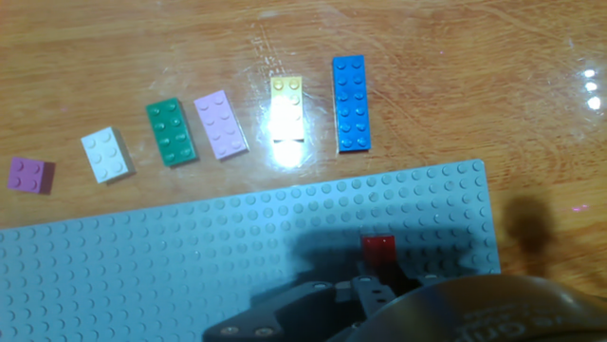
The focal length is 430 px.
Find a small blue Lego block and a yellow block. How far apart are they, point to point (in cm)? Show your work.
Small blue Lego block: pixel (348, 79), depth ~ 22.1 cm
Yellow block: pixel (287, 105), depth ~ 22.0 cm
Gap in the image plane ~ 3.4 cm
Depth gap = 22.1 - 22.0 = 0.1 cm
Distance = sqrt(gap in the image plane**2 + depth gap**2) = sqrt(3.4**2 + 0.1**2) = 3.4 cm
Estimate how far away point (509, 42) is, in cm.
23.3
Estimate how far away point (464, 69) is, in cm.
23.2
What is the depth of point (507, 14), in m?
0.23
